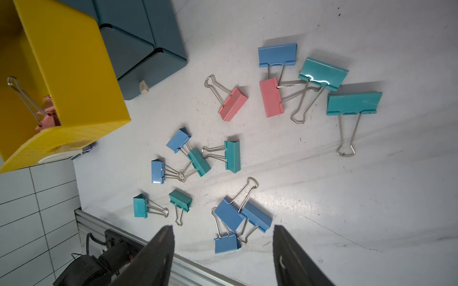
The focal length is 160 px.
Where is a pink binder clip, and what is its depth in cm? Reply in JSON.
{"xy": [237, 98], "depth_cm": 25.9}
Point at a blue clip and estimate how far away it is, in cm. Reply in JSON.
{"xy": [180, 138], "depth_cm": 32.3}
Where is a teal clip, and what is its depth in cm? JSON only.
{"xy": [350, 103], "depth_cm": 19.9}
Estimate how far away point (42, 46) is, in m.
0.121
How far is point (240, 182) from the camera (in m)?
0.293
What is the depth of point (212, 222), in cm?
33.6
